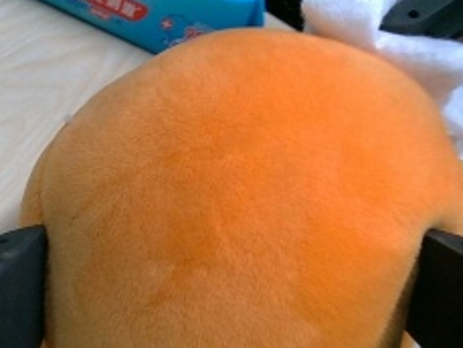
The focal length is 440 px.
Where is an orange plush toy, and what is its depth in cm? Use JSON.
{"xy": [245, 183], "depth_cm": 7.9}
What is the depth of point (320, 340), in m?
0.077
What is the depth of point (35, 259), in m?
0.086
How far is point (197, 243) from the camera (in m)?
0.077
